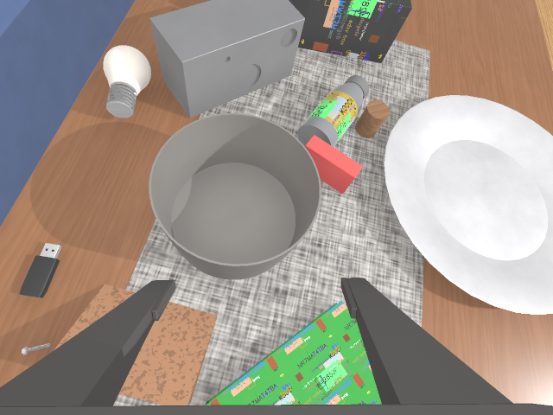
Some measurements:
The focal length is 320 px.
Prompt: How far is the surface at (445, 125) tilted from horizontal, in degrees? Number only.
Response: 17

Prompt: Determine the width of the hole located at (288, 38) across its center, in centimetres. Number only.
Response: 2.2

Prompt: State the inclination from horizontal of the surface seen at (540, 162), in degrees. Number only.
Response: 17

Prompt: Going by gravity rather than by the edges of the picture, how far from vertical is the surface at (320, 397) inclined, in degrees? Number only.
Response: 90

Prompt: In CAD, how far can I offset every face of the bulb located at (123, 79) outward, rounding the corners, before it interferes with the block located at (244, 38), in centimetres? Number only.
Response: 1.0

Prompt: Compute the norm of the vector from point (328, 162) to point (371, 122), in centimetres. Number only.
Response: 8.5

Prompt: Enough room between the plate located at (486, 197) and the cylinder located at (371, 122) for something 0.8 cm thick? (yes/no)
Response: Yes

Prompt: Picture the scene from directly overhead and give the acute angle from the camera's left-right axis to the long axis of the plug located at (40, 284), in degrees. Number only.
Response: 83

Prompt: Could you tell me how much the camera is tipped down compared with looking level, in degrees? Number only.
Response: 65

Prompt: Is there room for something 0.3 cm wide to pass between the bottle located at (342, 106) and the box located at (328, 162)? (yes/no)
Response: Yes

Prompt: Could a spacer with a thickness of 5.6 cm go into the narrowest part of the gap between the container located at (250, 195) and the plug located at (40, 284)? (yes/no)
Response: Yes

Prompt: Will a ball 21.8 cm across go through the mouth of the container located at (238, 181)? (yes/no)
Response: No

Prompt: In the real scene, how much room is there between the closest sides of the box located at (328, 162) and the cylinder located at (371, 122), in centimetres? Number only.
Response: 6.7

